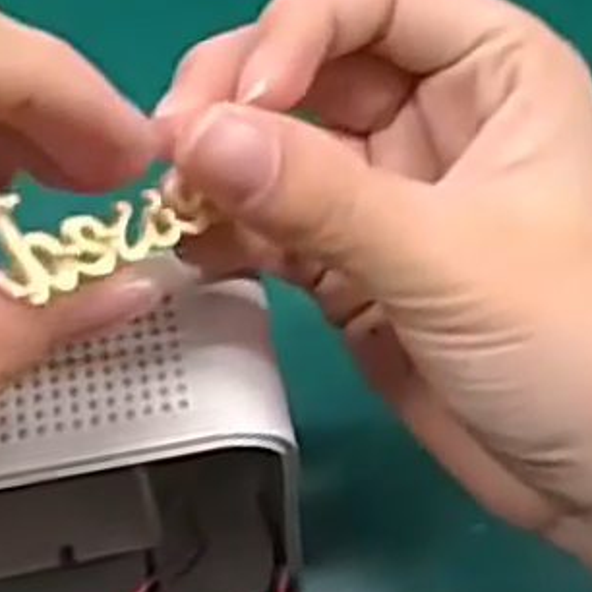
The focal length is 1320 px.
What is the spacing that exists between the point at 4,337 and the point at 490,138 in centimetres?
9.3

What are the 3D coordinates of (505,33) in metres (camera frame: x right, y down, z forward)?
(0.037, -0.047, 0.232)

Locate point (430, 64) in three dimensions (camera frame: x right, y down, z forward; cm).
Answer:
(2.4, -4.2, 23.5)

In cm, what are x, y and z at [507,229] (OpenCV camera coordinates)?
(3.6, -1.1, 22.1)

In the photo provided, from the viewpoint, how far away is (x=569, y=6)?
391mm

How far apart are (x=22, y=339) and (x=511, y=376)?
0.079 m

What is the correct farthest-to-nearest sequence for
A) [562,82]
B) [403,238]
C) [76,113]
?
1. [562,82]
2. [403,238]
3. [76,113]

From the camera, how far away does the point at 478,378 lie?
0.715 feet

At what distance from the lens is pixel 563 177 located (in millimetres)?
232

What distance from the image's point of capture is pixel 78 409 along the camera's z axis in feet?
0.758

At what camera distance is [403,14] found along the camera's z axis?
23.0cm

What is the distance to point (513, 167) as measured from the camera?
227 millimetres

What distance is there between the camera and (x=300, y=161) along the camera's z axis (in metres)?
0.204

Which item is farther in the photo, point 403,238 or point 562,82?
point 562,82

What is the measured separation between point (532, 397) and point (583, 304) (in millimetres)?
19

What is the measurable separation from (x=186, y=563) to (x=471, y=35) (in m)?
0.132

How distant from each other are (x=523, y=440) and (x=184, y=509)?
97 millimetres

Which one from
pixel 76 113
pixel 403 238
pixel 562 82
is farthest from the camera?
pixel 562 82

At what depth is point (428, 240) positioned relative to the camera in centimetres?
21.0

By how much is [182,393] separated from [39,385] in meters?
0.024

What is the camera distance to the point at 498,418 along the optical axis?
0.725 feet

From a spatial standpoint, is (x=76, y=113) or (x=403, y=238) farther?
(x=403, y=238)
